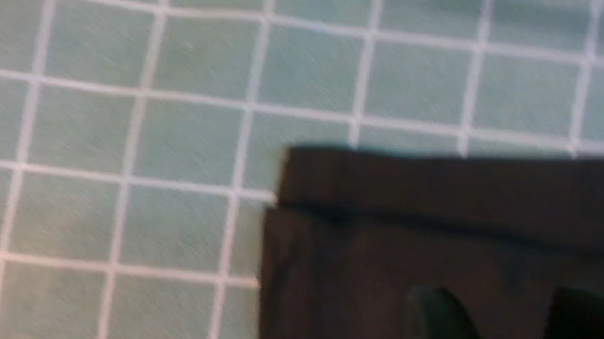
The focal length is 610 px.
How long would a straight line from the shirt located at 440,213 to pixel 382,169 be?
1.2 inches

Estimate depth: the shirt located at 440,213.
10.5 inches

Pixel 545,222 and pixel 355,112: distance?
3.7 inches

